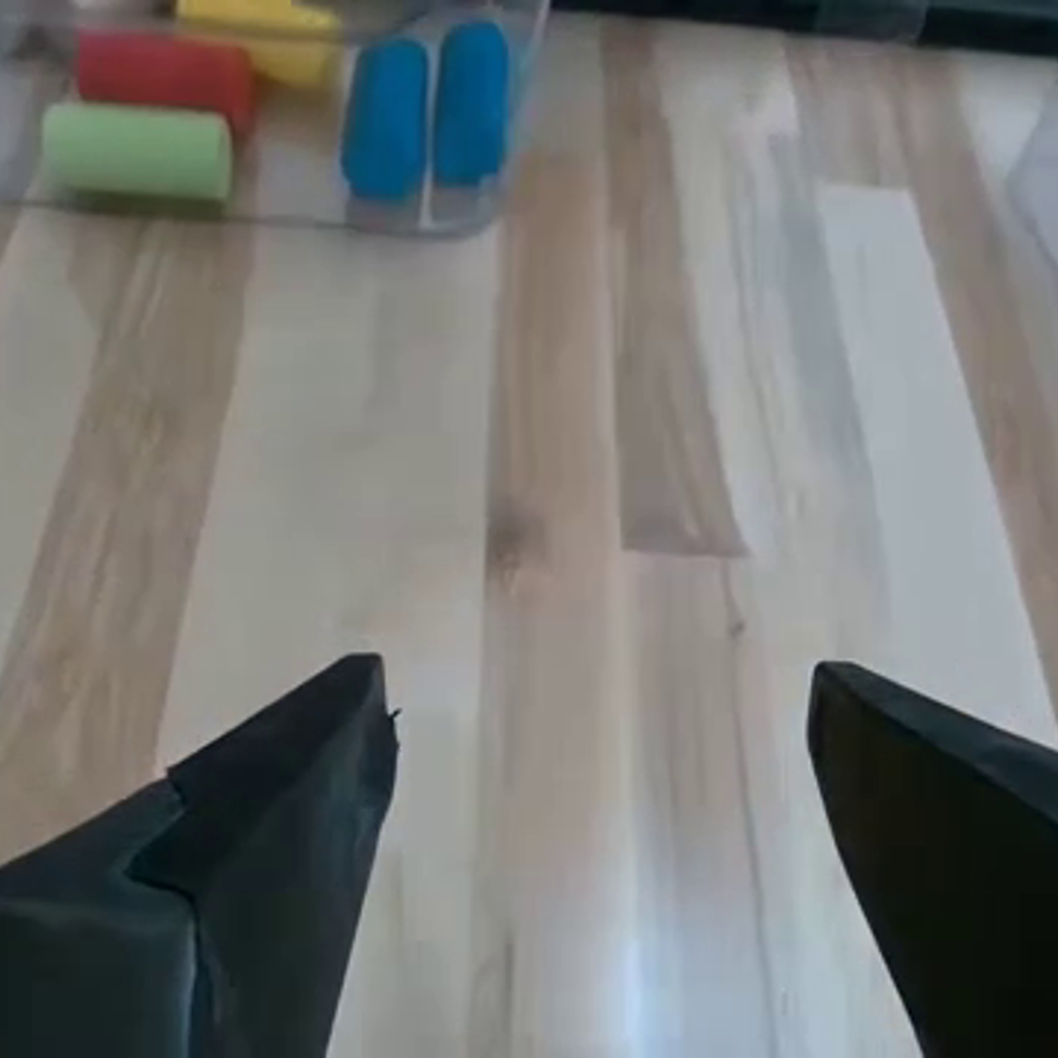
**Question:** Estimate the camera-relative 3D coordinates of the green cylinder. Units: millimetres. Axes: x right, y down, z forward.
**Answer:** (-139, -135, 333)

